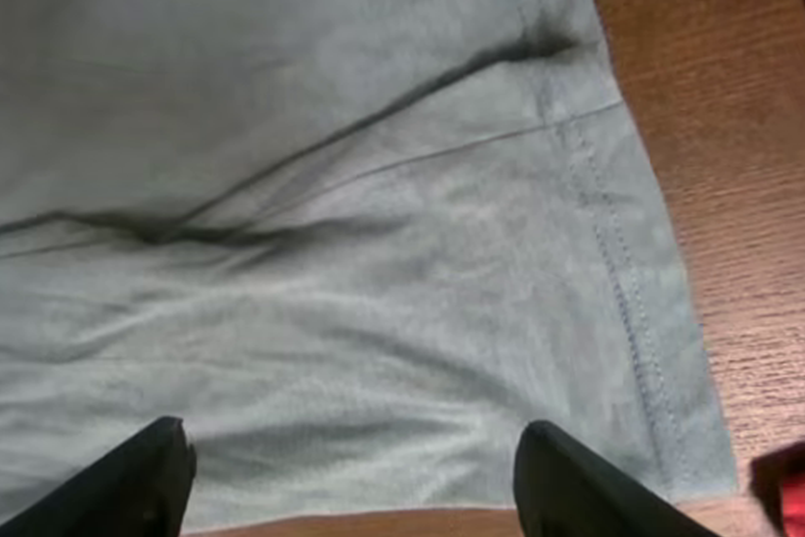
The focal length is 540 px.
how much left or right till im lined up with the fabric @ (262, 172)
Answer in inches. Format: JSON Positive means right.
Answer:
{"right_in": -1.3}
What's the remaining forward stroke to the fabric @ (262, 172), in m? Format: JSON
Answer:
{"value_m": 0.113}
